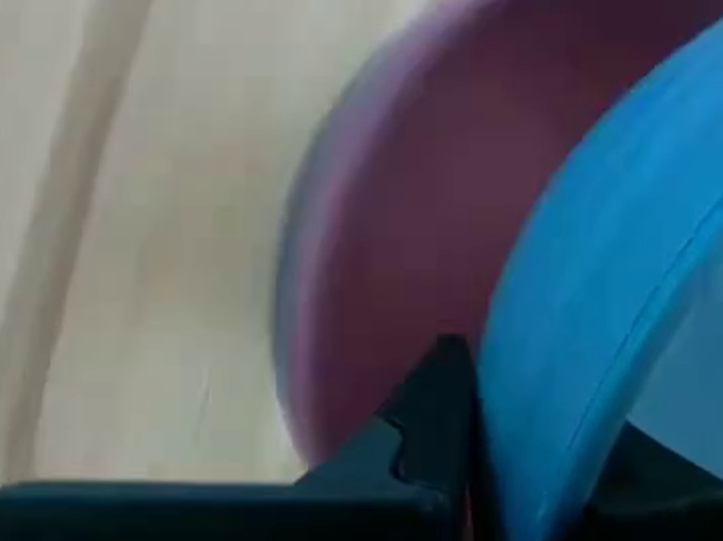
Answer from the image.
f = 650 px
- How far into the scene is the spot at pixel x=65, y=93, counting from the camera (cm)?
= 20.2
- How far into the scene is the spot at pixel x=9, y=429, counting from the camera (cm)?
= 21.0
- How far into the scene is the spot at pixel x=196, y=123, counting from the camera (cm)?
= 21.0
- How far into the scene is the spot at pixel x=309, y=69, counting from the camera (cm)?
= 21.3
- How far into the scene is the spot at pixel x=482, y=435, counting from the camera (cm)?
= 8.0
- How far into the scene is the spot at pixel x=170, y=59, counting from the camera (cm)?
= 20.6
